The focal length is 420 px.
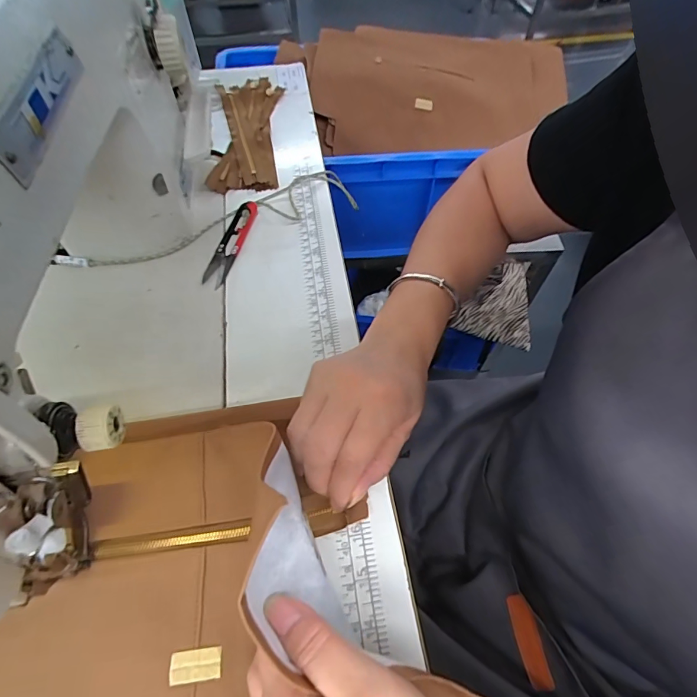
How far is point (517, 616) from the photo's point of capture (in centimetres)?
38.0

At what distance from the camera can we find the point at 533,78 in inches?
26.69

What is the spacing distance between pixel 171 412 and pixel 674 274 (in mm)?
334

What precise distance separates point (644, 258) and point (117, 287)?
40.1 centimetres

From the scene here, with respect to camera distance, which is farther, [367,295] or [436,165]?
[367,295]

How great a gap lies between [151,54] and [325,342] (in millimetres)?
271

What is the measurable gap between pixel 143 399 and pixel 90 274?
0.147 meters

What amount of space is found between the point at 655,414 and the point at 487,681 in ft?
0.941

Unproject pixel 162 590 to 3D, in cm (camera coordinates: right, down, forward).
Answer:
(-11.3, 14.7, 25.3)

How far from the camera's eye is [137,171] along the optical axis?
12.72 inches

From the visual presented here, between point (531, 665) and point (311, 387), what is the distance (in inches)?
12.55

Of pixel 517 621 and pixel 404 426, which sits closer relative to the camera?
pixel 404 426

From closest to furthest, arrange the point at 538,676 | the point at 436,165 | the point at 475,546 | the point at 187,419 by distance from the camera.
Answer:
the point at 187,419 → the point at 538,676 → the point at 475,546 → the point at 436,165

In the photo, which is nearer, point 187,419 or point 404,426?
point 404,426

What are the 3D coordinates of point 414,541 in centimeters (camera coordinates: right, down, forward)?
(7.7, 22.4, 48.3)

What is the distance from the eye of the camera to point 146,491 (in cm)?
27.8

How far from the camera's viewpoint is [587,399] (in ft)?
0.885

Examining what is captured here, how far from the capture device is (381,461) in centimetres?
26.0

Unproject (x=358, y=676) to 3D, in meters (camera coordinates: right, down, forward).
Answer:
(0.004, 0.131, 0.166)

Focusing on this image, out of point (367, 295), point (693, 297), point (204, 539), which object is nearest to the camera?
point (693, 297)

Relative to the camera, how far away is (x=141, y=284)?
37.1 cm

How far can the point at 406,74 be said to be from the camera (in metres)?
0.637

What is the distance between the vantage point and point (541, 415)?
31.5 cm
